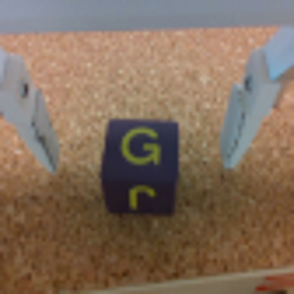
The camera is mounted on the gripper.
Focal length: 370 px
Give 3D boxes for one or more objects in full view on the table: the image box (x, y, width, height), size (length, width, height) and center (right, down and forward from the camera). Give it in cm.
dark purple cube: [102, 119, 76, 95], [3.2, 2.9, 4.5], [-0.3, 1.3, 17.8] cm

